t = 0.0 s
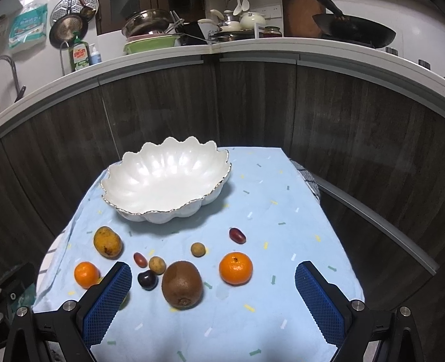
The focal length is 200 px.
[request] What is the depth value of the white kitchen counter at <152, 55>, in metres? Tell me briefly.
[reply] Roughly 0.538 meters from the viewpoint.
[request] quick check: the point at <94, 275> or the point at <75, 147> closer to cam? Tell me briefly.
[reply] The point at <94, 275> is closer.
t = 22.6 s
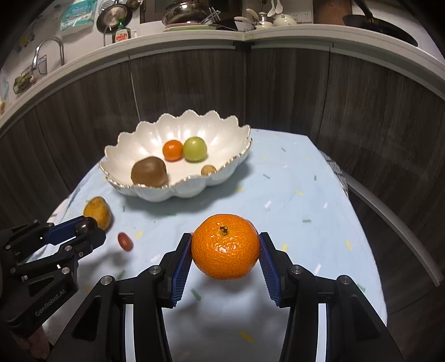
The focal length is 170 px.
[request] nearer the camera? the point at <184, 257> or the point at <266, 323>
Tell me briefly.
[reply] The nearer one is the point at <184, 257>.
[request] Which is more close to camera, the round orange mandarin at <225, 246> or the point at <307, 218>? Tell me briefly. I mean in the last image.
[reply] The round orange mandarin at <225, 246>.
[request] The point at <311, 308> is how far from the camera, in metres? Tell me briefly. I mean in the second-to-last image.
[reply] Its depth is about 0.076 meters.
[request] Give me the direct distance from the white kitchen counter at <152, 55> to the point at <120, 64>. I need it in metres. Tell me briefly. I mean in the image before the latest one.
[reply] approx 0.111 meters
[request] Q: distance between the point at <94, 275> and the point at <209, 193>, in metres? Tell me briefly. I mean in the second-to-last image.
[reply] Roughly 0.235 meters in a straight line.
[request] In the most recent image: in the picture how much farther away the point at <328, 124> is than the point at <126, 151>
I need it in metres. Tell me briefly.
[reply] Approximately 0.053 meters.
